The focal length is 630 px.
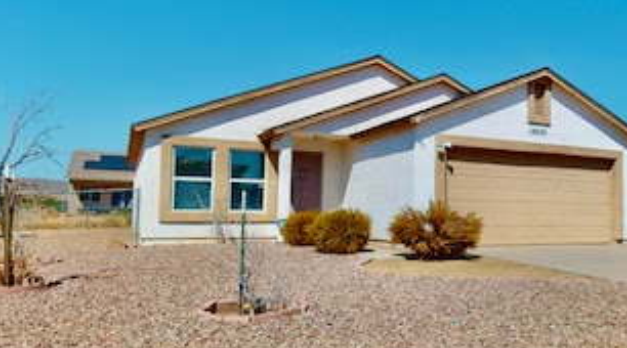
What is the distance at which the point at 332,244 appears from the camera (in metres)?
13.6

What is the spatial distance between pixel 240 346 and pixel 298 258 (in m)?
6.94

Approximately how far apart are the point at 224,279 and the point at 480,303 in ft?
13.5

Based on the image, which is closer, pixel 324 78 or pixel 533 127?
pixel 533 127

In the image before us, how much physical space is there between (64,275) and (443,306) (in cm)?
616

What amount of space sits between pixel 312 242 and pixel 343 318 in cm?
844

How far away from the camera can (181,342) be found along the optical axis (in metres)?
5.86

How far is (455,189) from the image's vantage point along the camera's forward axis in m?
15.2

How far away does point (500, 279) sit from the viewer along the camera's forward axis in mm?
9304

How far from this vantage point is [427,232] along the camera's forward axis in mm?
12128

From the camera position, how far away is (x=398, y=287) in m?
8.63

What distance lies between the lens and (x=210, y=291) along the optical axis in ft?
28.5

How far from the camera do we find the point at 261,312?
7.09m

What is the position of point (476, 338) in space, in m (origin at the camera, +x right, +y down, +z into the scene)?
(1.51, 1.54, 5.68)

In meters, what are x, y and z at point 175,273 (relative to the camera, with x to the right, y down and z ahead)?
(-2.06, 1.55, 10.56)

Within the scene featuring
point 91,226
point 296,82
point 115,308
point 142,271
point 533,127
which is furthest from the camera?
point 91,226

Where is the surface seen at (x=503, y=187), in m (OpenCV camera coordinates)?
(4.86, 0.35, 15.57)

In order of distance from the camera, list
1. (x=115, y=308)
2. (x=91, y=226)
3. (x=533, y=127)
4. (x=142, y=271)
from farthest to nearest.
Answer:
(x=91, y=226) → (x=533, y=127) → (x=142, y=271) → (x=115, y=308)

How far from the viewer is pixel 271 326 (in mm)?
6437

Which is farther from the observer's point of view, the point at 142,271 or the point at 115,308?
the point at 142,271

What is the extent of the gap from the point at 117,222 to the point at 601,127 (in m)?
20.5

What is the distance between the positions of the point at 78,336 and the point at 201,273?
4.42 meters
